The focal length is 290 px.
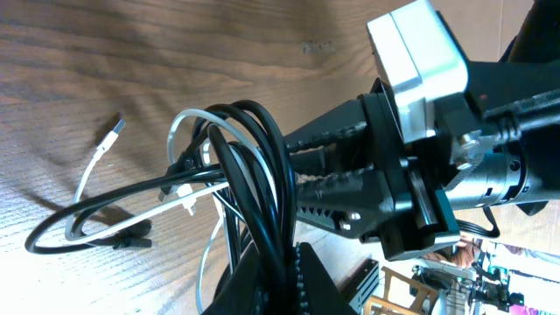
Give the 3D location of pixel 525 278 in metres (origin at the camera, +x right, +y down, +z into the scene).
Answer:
(1.651, 0.820, 1.911)

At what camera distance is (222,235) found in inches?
12.32

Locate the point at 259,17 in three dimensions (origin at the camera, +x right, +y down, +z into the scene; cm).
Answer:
(-2.6, -16.0, 32.4)

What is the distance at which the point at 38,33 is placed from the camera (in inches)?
7.24

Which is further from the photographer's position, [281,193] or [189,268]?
[189,268]

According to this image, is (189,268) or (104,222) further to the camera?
(189,268)

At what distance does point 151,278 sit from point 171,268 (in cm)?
1.9

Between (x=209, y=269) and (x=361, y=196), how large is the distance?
0.733ft

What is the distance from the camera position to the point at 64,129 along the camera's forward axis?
198mm

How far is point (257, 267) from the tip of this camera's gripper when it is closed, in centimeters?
2.2

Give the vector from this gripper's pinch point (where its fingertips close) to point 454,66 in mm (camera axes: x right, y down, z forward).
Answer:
(61, -66, 4)

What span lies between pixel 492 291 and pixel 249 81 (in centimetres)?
237.4

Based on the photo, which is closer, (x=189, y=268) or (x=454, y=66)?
(x=454, y=66)

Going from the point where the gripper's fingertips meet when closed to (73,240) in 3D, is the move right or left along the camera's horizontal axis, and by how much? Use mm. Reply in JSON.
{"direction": "left", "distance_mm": 149}

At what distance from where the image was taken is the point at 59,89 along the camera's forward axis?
0.19m

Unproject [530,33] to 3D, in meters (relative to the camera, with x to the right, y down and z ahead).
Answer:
(0.126, -0.063, 0.143)

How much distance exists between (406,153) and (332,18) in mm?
353

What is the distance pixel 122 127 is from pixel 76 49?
0.203 ft

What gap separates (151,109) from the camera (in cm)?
24.2

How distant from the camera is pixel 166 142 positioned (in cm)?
25.5

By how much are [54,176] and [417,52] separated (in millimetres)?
235

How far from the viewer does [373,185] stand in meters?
0.14

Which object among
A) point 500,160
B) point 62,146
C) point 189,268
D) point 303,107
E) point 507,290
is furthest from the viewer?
point 507,290

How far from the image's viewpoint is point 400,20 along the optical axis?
0.368 feet

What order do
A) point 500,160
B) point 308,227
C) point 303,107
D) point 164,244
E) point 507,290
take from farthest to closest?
1. point 507,290
2. point 308,227
3. point 303,107
4. point 164,244
5. point 500,160

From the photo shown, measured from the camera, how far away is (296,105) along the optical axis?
0.39 m

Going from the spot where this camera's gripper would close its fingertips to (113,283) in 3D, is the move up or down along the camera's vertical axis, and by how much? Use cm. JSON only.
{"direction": "down", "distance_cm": 6.9}
